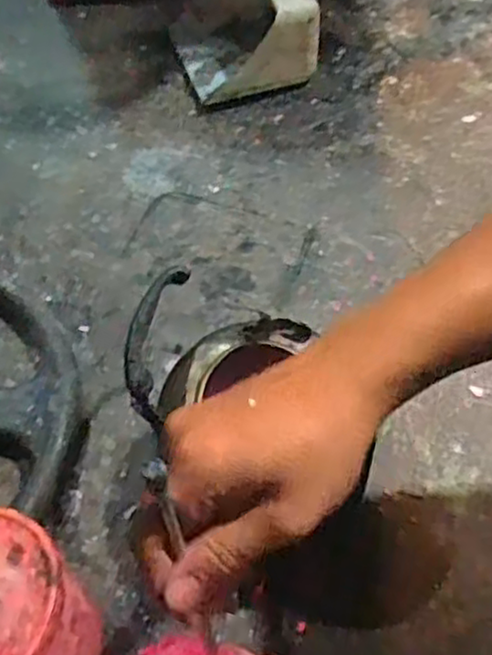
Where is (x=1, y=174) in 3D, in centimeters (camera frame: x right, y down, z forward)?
(-37.9, -23.8, 106.1)

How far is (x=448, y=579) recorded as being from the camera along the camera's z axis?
0.72m

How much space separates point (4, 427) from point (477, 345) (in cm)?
59.9

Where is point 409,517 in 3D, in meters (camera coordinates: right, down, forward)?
(0.167, 0.190, 0.756)

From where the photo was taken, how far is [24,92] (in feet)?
3.80

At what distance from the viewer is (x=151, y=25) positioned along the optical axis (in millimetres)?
1195

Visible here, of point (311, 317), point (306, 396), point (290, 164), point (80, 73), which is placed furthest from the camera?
point (80, 73)

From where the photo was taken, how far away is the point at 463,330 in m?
0.35

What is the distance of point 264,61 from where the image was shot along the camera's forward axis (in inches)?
41.55

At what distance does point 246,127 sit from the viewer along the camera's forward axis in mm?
1064

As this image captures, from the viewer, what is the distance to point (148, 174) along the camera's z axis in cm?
103.7

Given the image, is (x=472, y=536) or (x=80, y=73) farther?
(x=80, y=73)

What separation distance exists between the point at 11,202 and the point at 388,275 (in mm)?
555

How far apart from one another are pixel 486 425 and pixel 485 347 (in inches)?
18.79

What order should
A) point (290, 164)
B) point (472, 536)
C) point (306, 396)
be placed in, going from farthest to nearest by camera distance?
point (290, 164)
point (472, 536)
point (306, 396)

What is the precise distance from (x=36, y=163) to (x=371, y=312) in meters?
0.84

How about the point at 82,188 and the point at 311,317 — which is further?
the point at 82,188

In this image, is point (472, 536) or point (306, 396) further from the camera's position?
point (472, 536)

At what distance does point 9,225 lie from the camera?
1.00 m

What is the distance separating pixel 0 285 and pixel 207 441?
0.68 m

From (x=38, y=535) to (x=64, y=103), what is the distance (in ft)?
2.55

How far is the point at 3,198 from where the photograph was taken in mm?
1032

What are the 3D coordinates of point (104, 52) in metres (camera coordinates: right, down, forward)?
(-0.253, -0.491, 1.196)
